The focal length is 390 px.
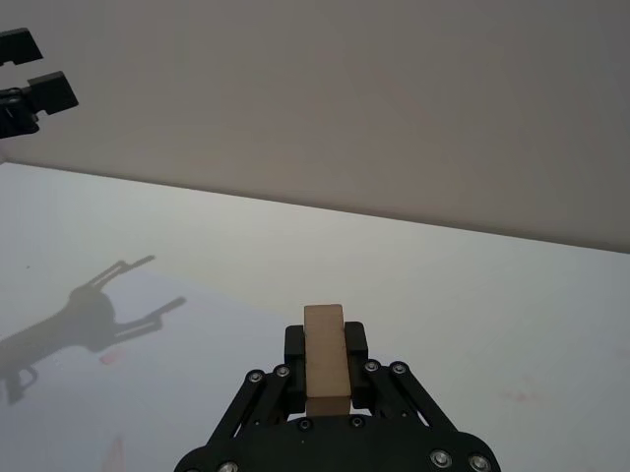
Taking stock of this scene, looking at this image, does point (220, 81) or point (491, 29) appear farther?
point (220, 81)

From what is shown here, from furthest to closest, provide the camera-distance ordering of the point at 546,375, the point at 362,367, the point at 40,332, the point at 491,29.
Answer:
the point at 40,332 > the point at 491,29 > the point at 546,375 > the point at 362,367

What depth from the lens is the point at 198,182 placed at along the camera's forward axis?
0.537 meters

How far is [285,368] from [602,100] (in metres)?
0.326

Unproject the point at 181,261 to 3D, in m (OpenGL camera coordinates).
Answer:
(-0.145, -0.027, -0.413)

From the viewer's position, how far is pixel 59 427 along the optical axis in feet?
0.906

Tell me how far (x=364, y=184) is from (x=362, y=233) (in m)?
0.057

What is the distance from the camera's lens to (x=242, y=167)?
0.489 m

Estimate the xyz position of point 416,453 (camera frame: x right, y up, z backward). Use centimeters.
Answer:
(2.5, -5.6, -9.8)

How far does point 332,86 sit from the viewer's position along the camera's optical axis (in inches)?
15.06

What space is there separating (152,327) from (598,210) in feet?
1.378

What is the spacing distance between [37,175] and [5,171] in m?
0.087

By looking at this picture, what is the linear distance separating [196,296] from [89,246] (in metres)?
0.184

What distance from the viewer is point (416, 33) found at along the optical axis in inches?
12.86

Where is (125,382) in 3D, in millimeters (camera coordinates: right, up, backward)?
(-149, -114, -300)

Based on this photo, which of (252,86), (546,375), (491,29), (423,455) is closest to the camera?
(423,455)

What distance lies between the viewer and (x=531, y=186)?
363 millimetres

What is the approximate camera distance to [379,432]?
10.5 cm

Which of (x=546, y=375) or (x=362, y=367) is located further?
(x=546, y=375)

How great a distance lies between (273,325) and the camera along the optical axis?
0.329 m

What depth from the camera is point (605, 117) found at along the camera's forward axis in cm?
30.9

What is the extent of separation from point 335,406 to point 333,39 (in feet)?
1.068

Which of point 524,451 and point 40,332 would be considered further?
point 40,332
